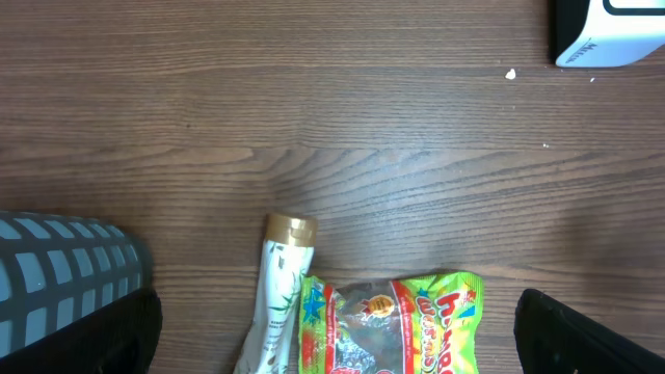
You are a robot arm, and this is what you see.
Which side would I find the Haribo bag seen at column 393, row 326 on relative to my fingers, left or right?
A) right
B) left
A)
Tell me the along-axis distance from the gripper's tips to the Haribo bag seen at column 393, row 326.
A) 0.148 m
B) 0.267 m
A)
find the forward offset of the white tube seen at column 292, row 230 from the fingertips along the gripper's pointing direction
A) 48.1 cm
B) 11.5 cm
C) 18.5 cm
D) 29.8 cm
C)
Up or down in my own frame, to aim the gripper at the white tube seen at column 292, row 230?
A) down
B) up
A)
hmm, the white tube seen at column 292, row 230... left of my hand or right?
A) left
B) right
A)
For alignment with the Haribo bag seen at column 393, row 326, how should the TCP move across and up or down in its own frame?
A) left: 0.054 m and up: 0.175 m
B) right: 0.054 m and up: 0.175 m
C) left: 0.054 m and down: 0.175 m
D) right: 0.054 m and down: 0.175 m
D)
